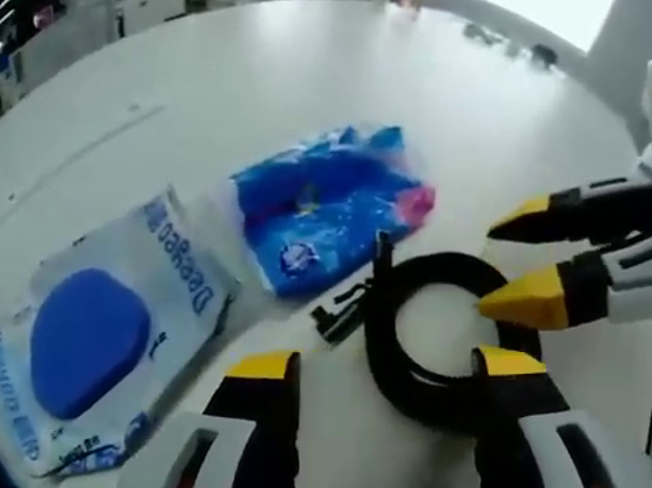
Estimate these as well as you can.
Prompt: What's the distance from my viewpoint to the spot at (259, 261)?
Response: 14.8 centimetres

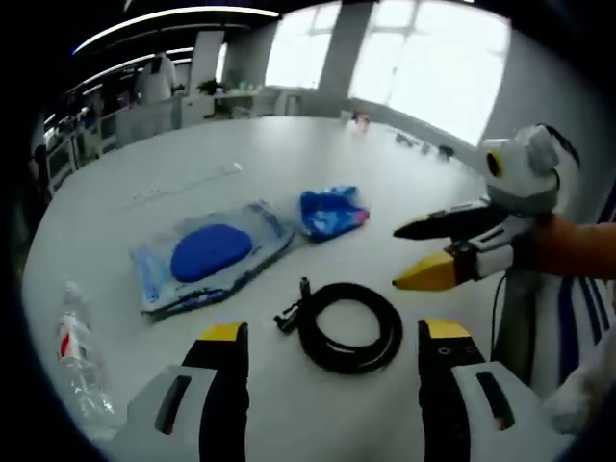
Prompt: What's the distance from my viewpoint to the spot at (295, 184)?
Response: 39.7 centimetres

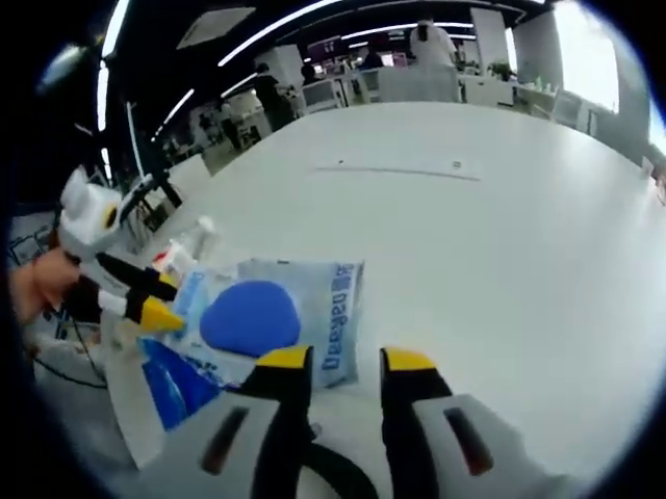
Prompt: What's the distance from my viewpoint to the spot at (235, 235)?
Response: 29.8 centimetres

